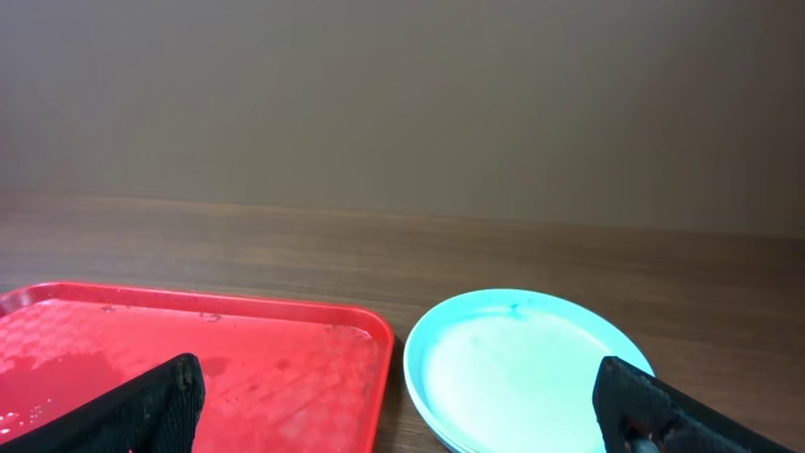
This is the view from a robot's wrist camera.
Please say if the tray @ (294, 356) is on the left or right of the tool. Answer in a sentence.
With respect to the fingers, the tray @ (294, 356) is located on the left.
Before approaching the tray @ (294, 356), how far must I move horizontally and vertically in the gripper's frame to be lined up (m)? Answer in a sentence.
The alignment correction needed for the tray @ (294, 356) in the tool frame is 0.092m left and 0.181m down.
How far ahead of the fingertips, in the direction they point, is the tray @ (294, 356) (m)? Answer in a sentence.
Ignoring sideways offset, the tray @ (294, 356) is ahead of the fingertips along the gripper's axis by 0.203m.
